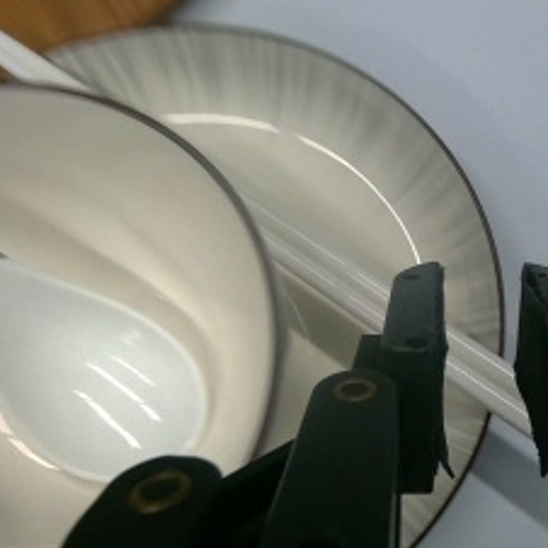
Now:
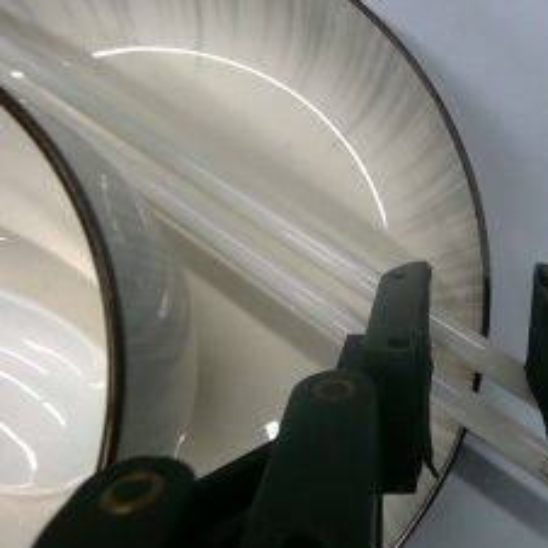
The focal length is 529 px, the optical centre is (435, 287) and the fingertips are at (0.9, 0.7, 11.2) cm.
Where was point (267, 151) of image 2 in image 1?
[325, 209]
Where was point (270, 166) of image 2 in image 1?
[326, 221]
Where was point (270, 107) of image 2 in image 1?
[328, 178]
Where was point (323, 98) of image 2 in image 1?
[374, 171]
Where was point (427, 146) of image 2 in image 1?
[459, 215]
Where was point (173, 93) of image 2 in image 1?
[248, 157]
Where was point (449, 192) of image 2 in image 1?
[474, 251]
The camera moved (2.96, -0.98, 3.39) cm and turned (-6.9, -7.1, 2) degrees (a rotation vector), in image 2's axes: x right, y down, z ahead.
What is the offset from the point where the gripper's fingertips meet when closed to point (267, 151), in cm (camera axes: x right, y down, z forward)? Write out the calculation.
In image 1: (325, 209)
Lens distortion: small
Corrected for the turn = (325, 209) rotated by (6.9, 7.1, -2) degrees = (386, 147)
Shift in x = 386 - 267 = 119 px
Pixels from centre = 386 - 435 = -49 px
Depth = (focal length * move right - pixels from centre * move ahead) / shift = (529 * 2.96 - (-49) * 3.39) / 119 = (1565.84 - (-166.11)) / 119 = 1731.95 / 119 = 14.6 cm
Right of the camera = (x - centre x) * depth / focal length = (267 - 435) * 14.6 / 529 = -4.6 cm
Down from the camera = (y - centre y) * depth / focal length = (151 - 287) * 14.6 / 529 = -3.8 cm
Offset = (right, down, depth) - fingertips = (-4.6, -3.8, 14.6) - (0.9, 0.7, 11.2) = (-5.5, -4.5, 3.4) cm
Would the fingertips close on that exact spot? no
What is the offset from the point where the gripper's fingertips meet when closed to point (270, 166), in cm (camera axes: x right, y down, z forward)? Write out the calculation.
In image 1: (326, 221)
Lens distortion: small
Corrected for the turn = (326, 221) rotated by (6.9, 7.1, -2) degrees = (388, 159)
Shift in x = 388 - 270 = 118 px
Pixels from centre = 388 - 435 = -47 px
Depth = (focal length * move right - pixels from centre * move ahead) / shift = (529 * 2.96 - (-47) * 3.39) / 118 = (1565.84 - (-159.33)) / 118 = 1725.17 / 118 = 14.6 cm
Right of the camera = (x - centre x) * depth / focal length = (270 - 435) * 14.6 / 529 = -4.6 cm
Down from the camera = (y - centre y) * depth / focal length = (166 - 287) * 14.6 / 529 = -3.3 cm
Offset = (right, down, depth) - fingertips = (-4.6, -3.3, 14.6) - (0.9, 0.7, 11.2) = (-5.5, -4.0, 3.4) cm
Would the fingertips close on that exact spot? no
